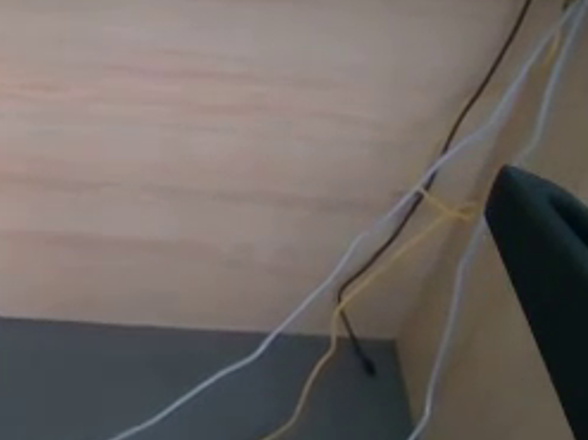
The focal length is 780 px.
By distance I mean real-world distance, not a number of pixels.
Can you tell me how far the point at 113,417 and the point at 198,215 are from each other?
34.2 cm

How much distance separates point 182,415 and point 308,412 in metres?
0.20

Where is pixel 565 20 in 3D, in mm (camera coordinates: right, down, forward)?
(287, -217, 939)

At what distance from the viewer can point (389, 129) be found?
42.28 inches

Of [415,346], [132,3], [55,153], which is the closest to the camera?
[132,3]

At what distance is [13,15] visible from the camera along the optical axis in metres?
0.88

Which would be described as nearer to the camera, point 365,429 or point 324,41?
point 324,41

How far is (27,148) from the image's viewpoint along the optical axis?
3.336 ft

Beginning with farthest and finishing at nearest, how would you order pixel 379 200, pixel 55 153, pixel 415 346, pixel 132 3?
pixel 415 346 → pixel 379 200 → pixel 55 153 → pixel 132 3

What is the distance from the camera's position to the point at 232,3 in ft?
2.99

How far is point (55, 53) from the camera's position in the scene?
3.022 ft

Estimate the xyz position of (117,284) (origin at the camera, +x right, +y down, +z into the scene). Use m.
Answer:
(-0.280, 0.103, 1.236)

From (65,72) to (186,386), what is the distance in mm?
553

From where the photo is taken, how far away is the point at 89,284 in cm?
122.8

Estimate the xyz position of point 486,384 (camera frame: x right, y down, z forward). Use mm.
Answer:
(240, 212, 1093)

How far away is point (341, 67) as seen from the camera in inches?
39.18

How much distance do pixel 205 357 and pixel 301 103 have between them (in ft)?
1.58

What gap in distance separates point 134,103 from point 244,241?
0.987 feet

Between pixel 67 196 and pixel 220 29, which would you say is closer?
pixel 220 29

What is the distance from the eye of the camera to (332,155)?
3.588 ft

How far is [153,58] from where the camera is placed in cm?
94.5

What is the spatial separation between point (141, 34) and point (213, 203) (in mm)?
294

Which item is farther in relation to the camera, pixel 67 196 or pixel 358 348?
pixel 358 348
